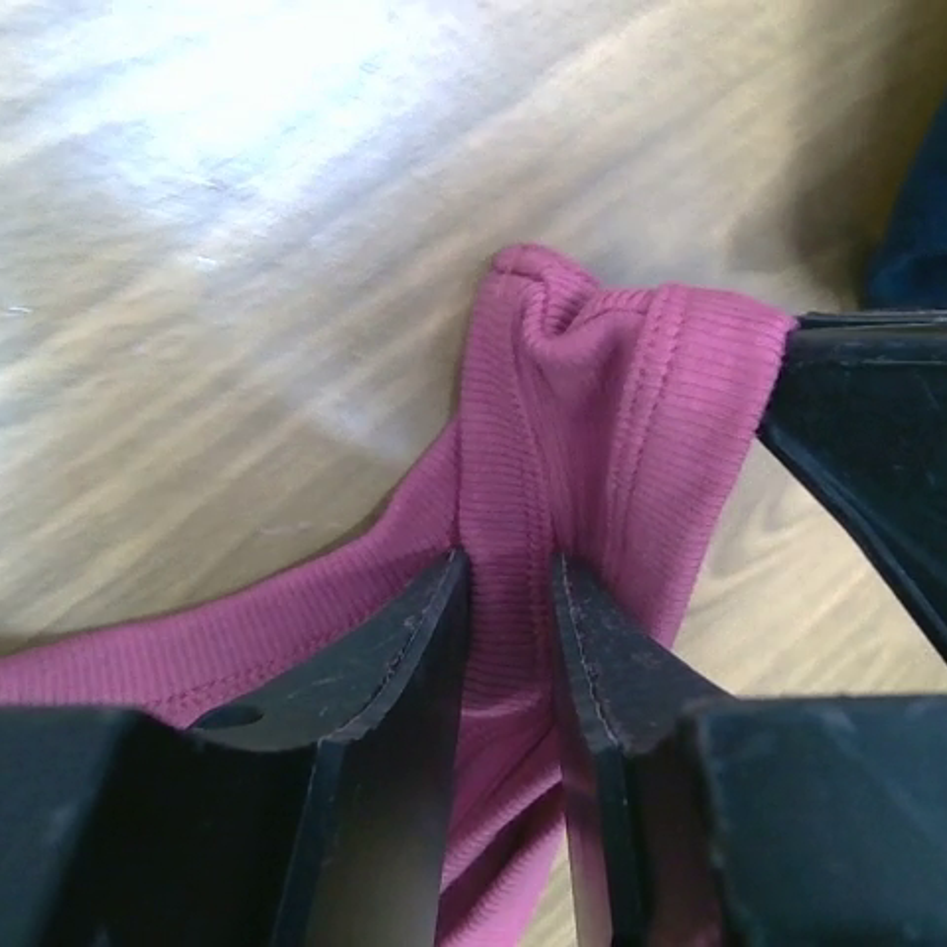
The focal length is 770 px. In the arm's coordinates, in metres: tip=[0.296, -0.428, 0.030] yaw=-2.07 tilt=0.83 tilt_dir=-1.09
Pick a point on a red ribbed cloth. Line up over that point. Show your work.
Red ribbed cloth: pixel (596, 442)
Where the gripper would land: (507, 568)
Gap right in the picture ≈ 0.005 m
Gap up in the picture ≈ 0.027 m
Picture right, in the arm's axes = (cos(yaw), sin(yaw)) = (cos(-2.07), sin(-2.07)) = (-0.479, -0.878)
Picture up, in the arm's axes = (-sin(yaw), cos(yaw)) = (0.878, -0.479)
Move = gap right · picture right + gap up · picture up = 0.005 · (-0.479, -0.878) + 0.027 · (0.878, -0.479) = (0.021, -0.017) m
New position = tip + move = (0.296, -0.428) + (0.021, -0.017) = (0.317, -0.445) m
Distance to move = √(0.021² + (-0.017)²) = 0.027 m
Lined up to begin with (within 0.02 m)? 0.027 ≥ 0.02, so no
